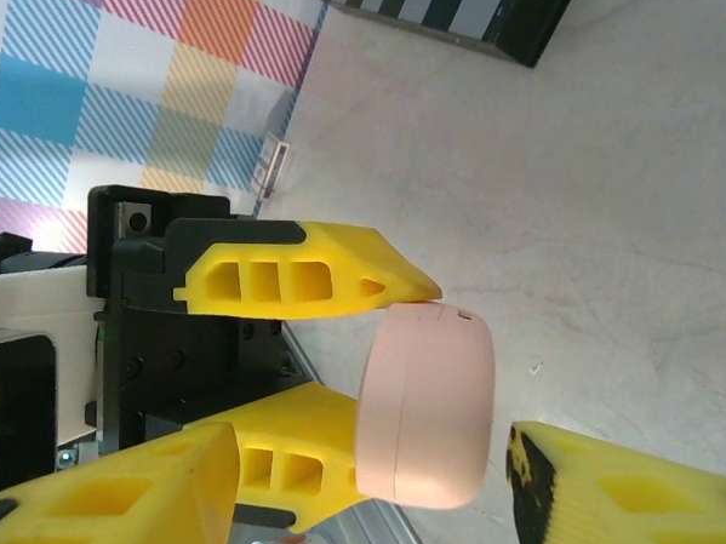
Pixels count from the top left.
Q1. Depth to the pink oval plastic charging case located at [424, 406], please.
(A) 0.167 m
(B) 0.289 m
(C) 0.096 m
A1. (C)

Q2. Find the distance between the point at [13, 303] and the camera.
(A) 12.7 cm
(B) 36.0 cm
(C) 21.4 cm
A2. (A)

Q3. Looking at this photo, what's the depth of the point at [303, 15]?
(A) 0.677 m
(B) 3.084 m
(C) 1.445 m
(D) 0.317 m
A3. (A)

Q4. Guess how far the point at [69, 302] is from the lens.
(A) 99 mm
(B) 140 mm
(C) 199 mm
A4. (B)

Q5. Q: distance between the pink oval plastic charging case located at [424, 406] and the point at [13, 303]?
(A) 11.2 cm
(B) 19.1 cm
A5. (A)

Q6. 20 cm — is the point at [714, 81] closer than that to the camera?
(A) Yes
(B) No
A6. (B)

